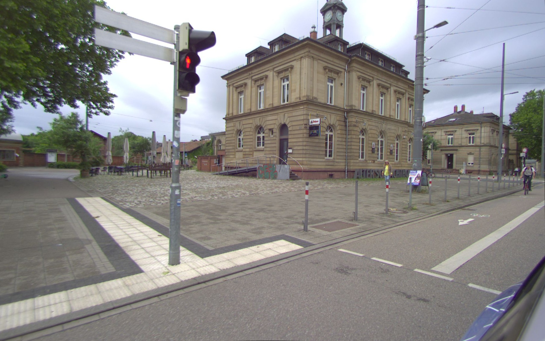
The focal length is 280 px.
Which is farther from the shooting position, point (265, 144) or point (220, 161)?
point (220, 161)

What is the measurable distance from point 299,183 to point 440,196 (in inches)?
302

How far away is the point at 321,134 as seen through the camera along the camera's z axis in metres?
22.6

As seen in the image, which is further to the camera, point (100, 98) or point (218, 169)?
point (218, 169)

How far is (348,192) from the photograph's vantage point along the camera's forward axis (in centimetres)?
1419

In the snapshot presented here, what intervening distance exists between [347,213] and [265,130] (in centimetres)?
1730

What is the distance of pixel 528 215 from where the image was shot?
927 cm

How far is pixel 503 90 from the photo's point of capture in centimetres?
2803

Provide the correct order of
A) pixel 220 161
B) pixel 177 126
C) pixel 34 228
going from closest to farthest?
pixel 177 126, pixel 34 228, pixel 220 161

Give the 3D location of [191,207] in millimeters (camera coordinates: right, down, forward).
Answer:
(-2623, 1313, 9558)

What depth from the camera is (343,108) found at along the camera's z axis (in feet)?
78.9

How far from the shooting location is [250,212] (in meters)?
8.59

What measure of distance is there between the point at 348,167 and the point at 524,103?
197 ft

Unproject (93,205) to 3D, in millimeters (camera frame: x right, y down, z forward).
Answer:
(-6167, 1291, 9932)

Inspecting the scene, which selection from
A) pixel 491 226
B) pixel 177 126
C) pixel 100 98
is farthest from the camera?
pixel 100 98

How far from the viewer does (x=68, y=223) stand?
272 inches

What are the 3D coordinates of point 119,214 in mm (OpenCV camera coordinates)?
(-4308, 1322, 8127)

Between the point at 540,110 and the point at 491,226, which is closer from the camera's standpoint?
the point at 491,226

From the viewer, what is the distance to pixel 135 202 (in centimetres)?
1074

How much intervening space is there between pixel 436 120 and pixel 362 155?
42.9 metres

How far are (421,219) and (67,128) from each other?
48583 millimetres

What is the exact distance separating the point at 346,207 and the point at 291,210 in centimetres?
211

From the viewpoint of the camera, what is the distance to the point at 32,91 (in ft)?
79.1
